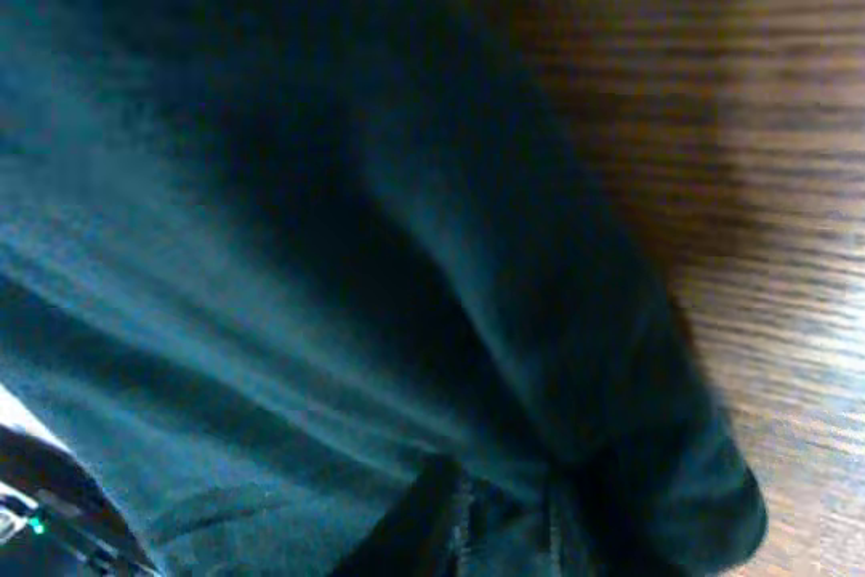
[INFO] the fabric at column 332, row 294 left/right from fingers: 2.8 cm left.
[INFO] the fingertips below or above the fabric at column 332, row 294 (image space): Below.
